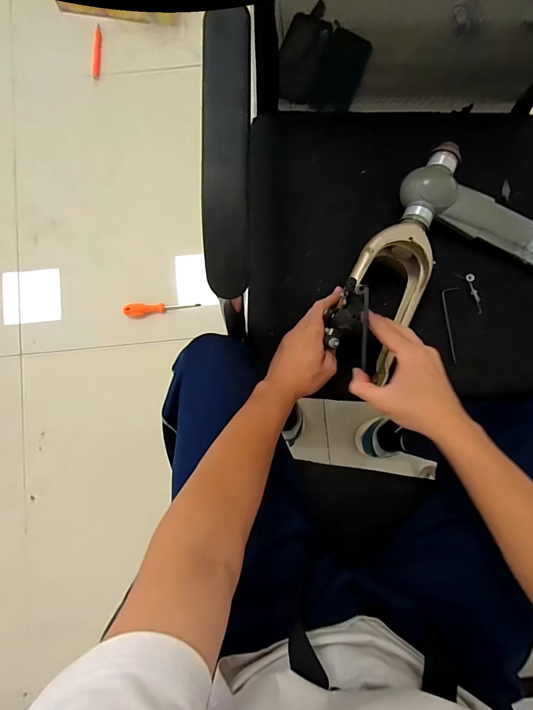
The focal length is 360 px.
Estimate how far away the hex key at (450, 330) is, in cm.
51.9
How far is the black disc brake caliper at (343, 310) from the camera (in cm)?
45.7
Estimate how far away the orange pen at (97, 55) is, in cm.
107.5
